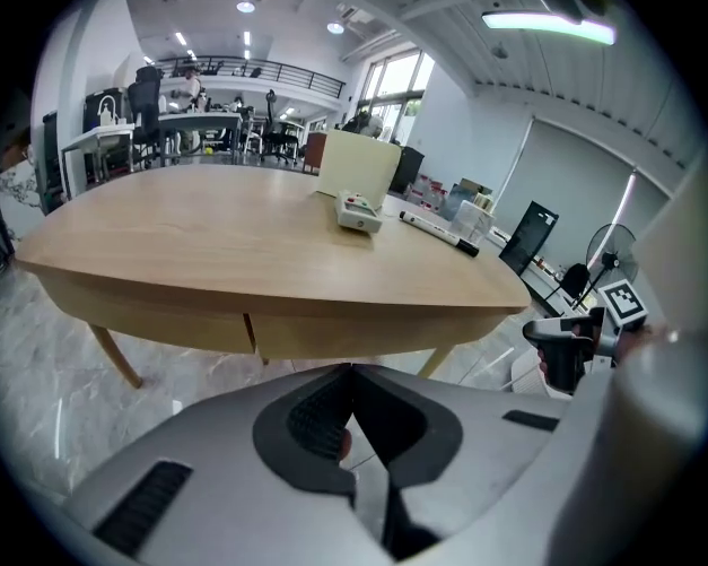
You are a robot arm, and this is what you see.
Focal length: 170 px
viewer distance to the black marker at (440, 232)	25.3 centimetres
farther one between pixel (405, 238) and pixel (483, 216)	pixel (483, 216)
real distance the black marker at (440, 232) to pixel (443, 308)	18.9 centimetres
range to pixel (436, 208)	254.0 centimetres
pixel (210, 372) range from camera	36.1 centimetres
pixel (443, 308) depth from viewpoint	11.3 centimetres
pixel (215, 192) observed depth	16.5 centimetres
